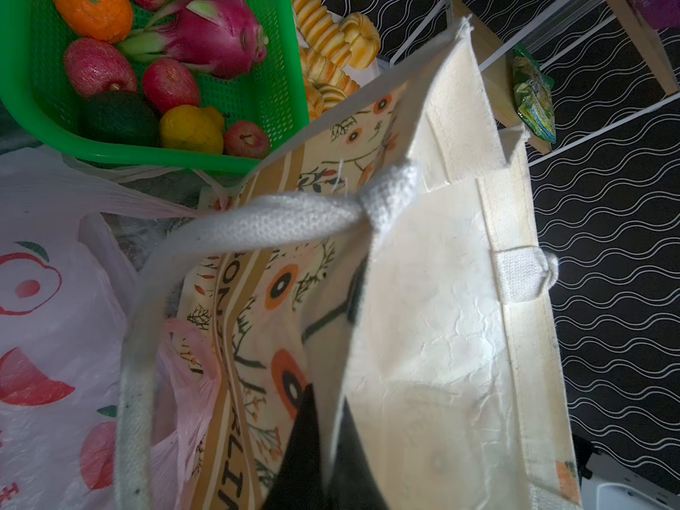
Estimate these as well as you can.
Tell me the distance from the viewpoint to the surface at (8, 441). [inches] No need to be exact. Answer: 9 in
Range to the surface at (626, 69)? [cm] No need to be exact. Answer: 56 cm
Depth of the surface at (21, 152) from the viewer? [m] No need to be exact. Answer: 0.26 m
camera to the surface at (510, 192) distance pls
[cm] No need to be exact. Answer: 23 cm
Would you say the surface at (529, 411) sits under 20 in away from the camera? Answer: Yes
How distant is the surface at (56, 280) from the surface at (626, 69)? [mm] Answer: 949 mm
